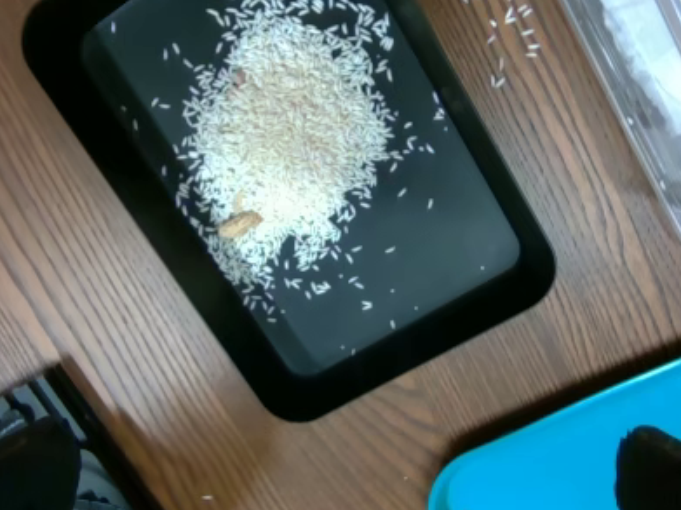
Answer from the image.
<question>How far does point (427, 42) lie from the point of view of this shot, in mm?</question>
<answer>I'd say 313mm.</answer>
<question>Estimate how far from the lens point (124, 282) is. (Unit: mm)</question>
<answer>365mm, roughly.</answer>
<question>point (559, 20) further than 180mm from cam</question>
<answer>yes</answer>
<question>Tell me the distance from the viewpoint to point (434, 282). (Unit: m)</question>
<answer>Estimated at 0.349m.</answer>
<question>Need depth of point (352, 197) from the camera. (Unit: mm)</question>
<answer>Depth: 338mm.</answer>
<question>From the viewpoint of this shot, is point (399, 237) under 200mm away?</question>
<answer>no</answer>
